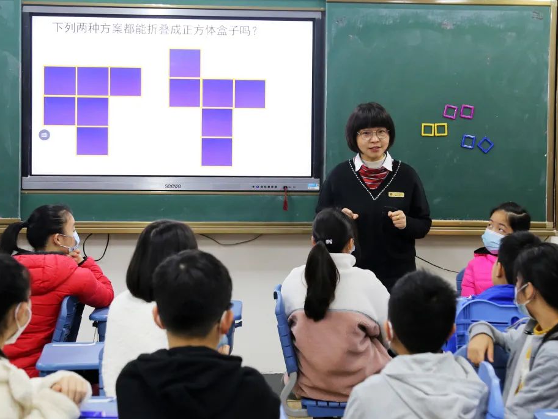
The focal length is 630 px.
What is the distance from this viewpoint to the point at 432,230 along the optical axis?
11.7ft

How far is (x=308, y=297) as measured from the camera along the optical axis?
209 centimetres

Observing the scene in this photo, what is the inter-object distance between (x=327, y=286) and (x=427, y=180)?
66.6 inches

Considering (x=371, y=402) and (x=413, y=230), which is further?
(x=413, y=230)

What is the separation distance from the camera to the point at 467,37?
3550mm

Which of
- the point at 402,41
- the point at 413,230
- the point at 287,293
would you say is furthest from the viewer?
the point at 402,41

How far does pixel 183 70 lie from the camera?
345 cm

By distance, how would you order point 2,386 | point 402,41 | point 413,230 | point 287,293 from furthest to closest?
point 402,41, point 413,230, point 287,293, point 2,386

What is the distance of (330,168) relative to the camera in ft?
11.5

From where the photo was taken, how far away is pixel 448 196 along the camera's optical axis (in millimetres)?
3577

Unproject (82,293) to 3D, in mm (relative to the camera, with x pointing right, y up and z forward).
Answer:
(-746, -319, 2358)

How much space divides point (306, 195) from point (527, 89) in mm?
1393

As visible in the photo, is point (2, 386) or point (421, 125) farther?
point (421, 125)

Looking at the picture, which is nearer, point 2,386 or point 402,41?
point 2,386

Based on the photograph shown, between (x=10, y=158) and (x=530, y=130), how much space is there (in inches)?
115

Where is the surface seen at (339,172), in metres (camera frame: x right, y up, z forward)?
(0.30, 0.18, 3.10)

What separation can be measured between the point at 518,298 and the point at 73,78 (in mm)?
2599

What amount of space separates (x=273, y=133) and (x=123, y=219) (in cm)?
96

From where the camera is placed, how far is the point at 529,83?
3575mm

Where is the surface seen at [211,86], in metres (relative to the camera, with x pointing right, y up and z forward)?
(-0.38, 0.68, 3.47)

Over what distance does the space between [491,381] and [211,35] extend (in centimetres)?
265

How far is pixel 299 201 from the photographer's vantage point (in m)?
3.53

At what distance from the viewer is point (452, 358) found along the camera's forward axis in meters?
1.38
